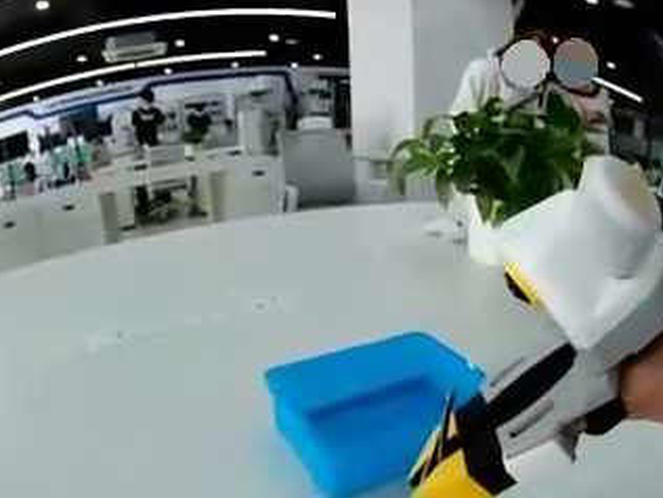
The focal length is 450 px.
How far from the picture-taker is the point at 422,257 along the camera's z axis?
0.832 metres

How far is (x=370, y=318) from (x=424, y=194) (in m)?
2.046

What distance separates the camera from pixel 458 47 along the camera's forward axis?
318.2 cm

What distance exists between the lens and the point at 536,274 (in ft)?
0.574

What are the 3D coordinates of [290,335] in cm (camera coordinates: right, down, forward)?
(-5.0, 10.5, 53.1)

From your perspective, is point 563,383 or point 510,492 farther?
point 510,492

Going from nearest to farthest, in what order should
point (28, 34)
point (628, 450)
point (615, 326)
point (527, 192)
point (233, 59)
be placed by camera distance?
1. point (615, 326)
2. point (628, 450)
3. point (527, 192)
4. point (28, 34)
5. point (233, 59)

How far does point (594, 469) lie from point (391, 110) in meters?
3.463

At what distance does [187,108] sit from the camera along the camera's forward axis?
16.783ft

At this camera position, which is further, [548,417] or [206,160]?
[206,160]

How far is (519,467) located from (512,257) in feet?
0.328

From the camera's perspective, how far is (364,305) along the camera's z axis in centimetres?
61.4

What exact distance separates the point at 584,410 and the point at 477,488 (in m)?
0.072

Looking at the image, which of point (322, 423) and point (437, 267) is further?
point (437, 267)

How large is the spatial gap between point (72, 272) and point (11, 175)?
14.967 ft

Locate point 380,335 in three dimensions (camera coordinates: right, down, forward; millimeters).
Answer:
(61, 104, 533)

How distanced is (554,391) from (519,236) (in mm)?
78

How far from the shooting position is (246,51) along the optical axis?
5200 millimetres

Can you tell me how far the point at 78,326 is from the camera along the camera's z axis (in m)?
0.573

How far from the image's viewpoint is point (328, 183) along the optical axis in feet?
9.256

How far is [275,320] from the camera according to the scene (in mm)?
571

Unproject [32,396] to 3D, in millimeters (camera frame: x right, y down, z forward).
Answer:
(-343, 148, 403)

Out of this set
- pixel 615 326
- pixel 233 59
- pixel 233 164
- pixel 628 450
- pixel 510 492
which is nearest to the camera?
pixel 615 326
